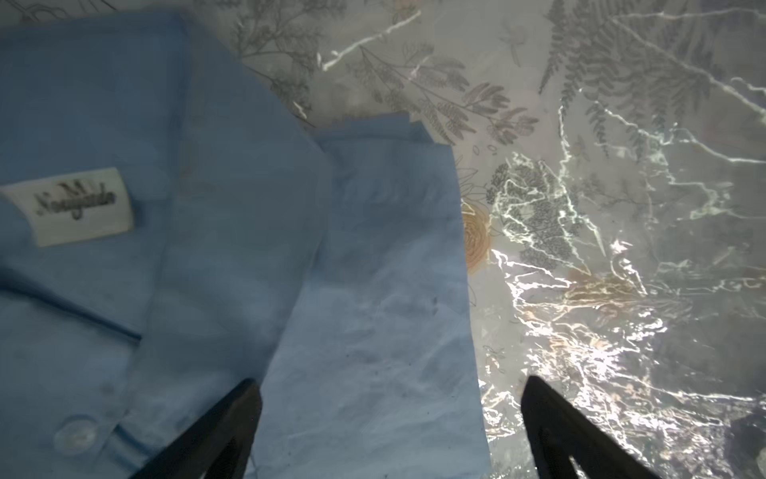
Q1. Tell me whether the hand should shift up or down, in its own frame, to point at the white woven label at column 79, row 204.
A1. Up

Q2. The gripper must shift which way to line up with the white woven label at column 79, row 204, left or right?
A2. Left

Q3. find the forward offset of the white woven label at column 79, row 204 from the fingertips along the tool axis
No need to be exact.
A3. 0.03 m

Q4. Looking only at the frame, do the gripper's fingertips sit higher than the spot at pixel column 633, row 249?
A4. No

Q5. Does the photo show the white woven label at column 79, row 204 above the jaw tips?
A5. Yes

